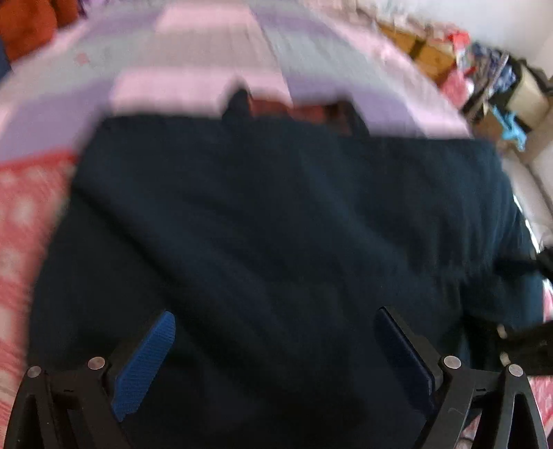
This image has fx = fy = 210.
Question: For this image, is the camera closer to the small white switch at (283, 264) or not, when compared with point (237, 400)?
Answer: no small white switch in this image

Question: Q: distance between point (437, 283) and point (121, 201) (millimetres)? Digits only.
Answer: 306

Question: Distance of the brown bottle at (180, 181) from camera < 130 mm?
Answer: can't see any brown bottle

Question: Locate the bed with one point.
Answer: (207, 79)

